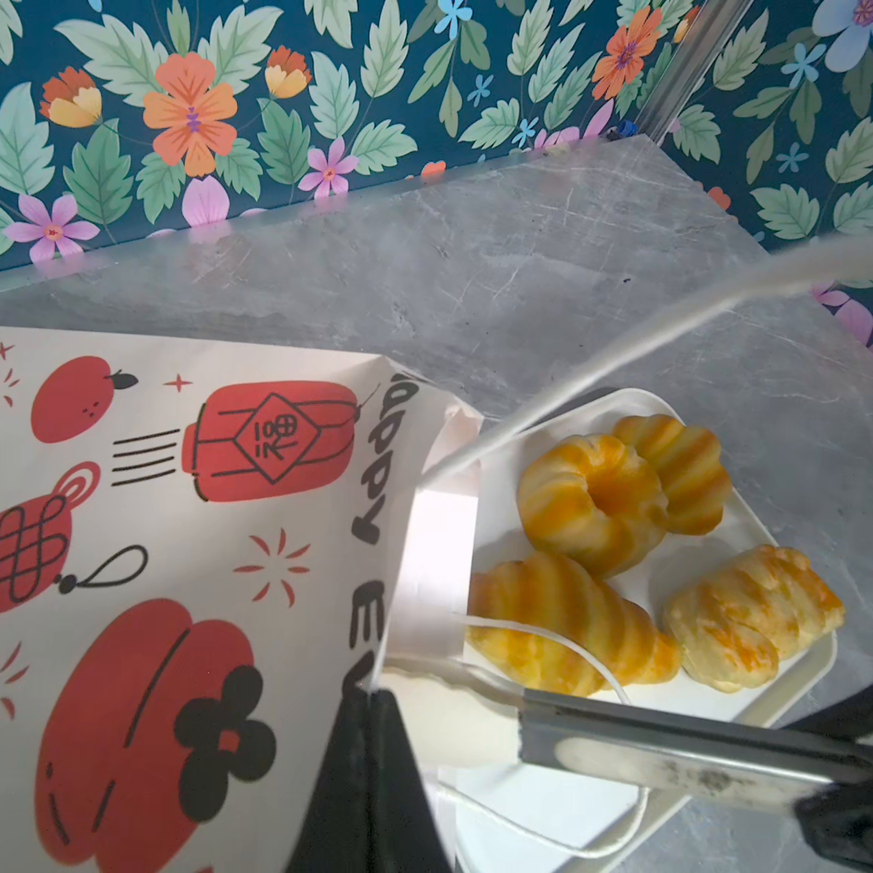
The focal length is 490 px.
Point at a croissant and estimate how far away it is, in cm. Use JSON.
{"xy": [761, 607], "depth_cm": 29.1}
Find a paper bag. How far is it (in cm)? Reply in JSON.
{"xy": [48, 589], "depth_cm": 14.1}
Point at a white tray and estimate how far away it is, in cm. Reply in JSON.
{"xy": [572, 807], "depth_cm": 27.0}
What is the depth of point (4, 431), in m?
0.191
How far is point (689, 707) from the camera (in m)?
0.306
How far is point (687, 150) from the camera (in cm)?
64.0
